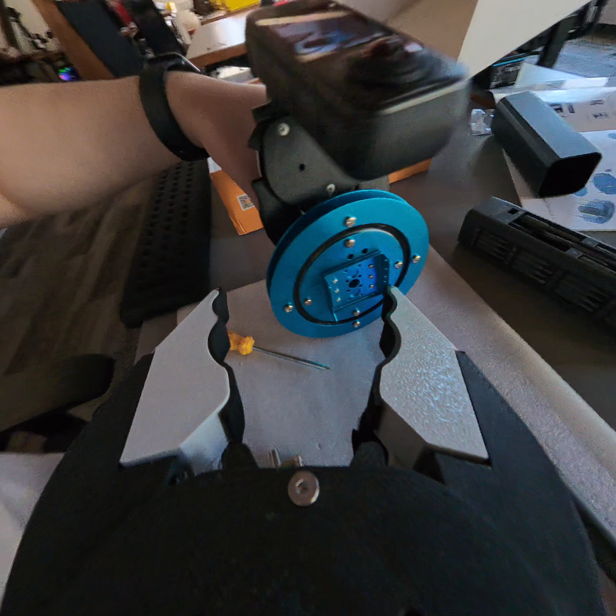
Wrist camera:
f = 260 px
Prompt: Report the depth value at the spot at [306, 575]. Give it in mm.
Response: The depth is 40 millimeters.

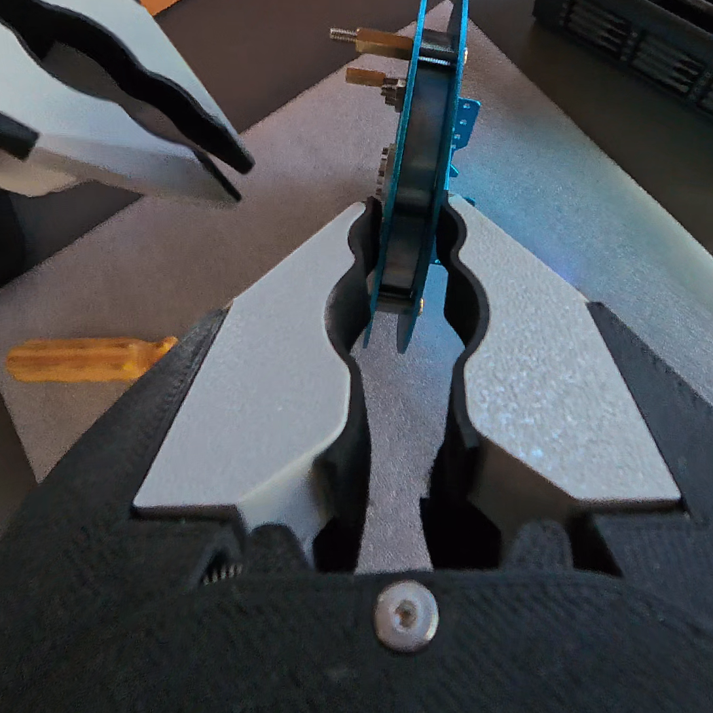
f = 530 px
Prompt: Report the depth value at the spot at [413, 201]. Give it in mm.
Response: The depth is 123 millimeters.

